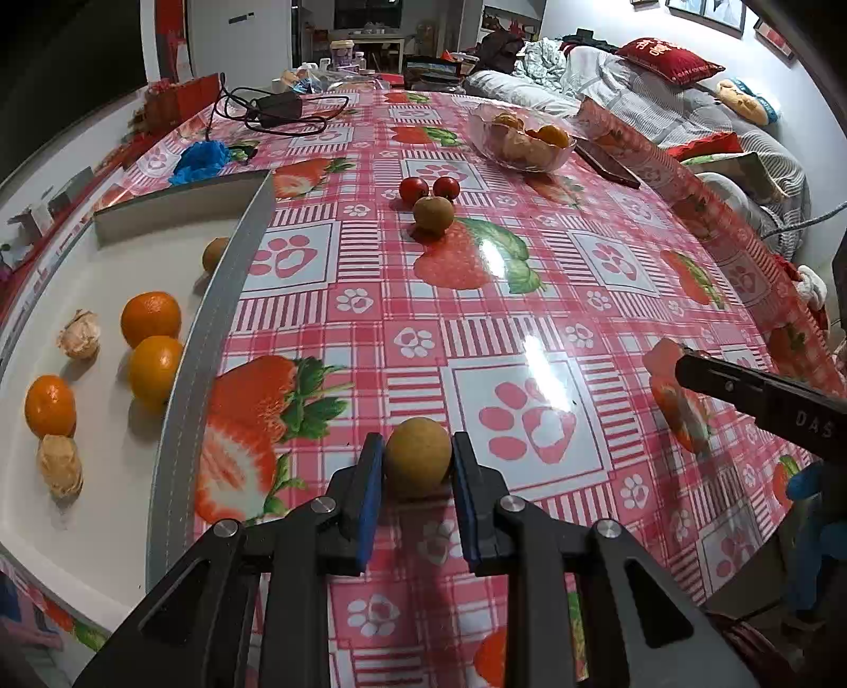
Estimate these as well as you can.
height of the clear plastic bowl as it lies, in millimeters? 44 millimetres.
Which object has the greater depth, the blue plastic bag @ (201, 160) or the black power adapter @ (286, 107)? The black power adapter.
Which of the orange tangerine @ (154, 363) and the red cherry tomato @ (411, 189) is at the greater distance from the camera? The red cherry tomato.
